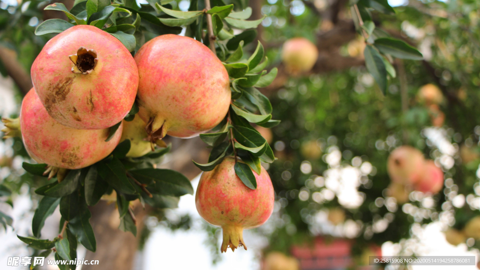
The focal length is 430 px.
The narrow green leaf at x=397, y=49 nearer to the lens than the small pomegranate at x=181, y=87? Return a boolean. false
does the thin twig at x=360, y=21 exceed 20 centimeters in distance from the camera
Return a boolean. true
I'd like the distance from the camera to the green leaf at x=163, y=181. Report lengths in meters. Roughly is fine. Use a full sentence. The green leaf at x=163, y=181 sits 0.38 meters from the camera.
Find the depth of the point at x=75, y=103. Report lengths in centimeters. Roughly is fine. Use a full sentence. From where the picture was taken, the point at x=75, y=103 is about 27 centimeters away.
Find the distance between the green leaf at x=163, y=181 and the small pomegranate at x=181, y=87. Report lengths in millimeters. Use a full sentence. Taking depth into account, the green leaf at x=163, y=181 and the small pomegranate at x=181, y=87 are 116 millimeters apart.
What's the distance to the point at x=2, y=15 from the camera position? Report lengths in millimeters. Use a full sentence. The z-distance from the camera to the point at x=2, y=15 is 592 millimeters.
